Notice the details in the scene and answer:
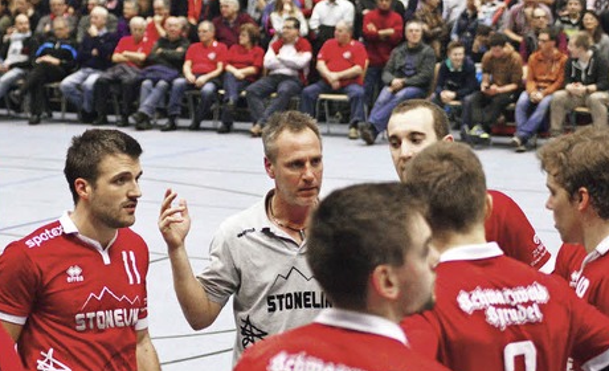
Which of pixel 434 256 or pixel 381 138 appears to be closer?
pixel 434 256

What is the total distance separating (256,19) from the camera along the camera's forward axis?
70.4 feet

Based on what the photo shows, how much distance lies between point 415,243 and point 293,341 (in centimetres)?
36

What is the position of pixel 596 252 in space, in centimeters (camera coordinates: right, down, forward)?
(92, 21, 407)

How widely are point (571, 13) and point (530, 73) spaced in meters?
1.52

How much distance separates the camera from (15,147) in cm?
1835

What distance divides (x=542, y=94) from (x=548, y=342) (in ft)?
47.3

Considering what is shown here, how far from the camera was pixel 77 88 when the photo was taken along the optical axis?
21.2 metres

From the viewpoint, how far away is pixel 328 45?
63.5 feet

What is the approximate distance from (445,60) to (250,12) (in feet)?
14.4

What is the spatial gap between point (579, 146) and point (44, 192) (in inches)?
432

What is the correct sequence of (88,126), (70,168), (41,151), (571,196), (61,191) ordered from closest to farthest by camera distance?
(571,196)
(70,168)
(61,191)
(41,151)
(88,126)

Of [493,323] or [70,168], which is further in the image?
[70,168]

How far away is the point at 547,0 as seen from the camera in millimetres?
19521

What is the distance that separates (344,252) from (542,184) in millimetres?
12200

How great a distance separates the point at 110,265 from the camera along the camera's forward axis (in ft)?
16.0

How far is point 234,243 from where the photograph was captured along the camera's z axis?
477 cm

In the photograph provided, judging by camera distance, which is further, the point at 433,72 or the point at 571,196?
the point at 433,72

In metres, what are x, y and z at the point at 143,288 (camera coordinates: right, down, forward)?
(-0.62, 0.40, 4.96)

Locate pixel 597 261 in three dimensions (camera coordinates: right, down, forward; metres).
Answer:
(0.92, 0.24, 4.05)

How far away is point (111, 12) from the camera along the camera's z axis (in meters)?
22.4

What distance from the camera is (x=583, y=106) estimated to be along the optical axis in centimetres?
1755

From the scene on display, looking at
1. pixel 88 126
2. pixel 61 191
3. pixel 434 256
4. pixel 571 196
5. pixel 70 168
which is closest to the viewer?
pixel 434 256
